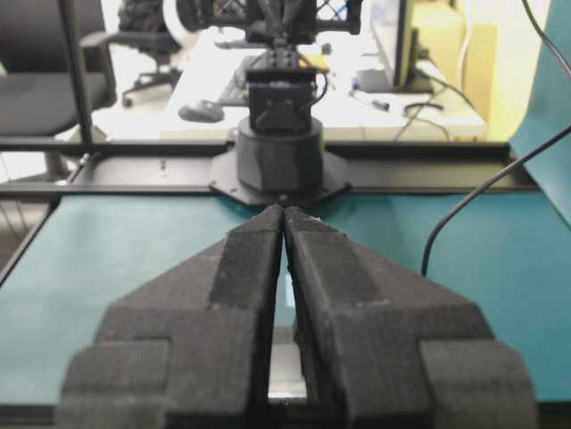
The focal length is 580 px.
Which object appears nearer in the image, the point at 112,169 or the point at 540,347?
the point at 540,347

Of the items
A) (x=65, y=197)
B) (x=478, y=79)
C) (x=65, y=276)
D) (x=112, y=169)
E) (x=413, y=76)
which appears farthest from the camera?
(x=478, y=79)

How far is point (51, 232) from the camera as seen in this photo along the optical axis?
60.4cm

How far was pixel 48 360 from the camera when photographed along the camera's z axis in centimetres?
44.8

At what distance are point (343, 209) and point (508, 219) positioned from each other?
185mm

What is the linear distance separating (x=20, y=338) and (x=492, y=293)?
1.345 feet

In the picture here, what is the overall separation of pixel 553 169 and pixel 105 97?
118.5 cm

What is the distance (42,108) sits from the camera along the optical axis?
1552mm

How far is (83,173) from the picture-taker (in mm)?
714

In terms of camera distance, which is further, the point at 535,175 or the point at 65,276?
the point at 535,175

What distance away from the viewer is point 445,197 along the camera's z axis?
67.4 centimetres

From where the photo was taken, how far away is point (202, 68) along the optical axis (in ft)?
4.027

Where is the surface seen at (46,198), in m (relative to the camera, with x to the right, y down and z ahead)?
(-0.273, -0.027, 0.672)

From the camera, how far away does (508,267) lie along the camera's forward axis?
1.863 feet

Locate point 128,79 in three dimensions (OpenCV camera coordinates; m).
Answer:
(-0.793, -0.740, 2.995)

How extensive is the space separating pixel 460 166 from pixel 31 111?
121.2cm

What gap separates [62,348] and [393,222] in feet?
1.149

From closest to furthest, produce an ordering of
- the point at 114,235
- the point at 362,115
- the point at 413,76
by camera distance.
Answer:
the point at 114,235 → the point at 362,115 → the point at 413,76

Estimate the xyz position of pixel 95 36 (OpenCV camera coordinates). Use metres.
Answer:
(-0.481, -0.480, 1.495)

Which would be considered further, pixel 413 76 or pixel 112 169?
pixel 413 76

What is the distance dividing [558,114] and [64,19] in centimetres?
57.1

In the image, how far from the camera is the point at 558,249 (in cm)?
59.8

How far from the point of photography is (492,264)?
572mm
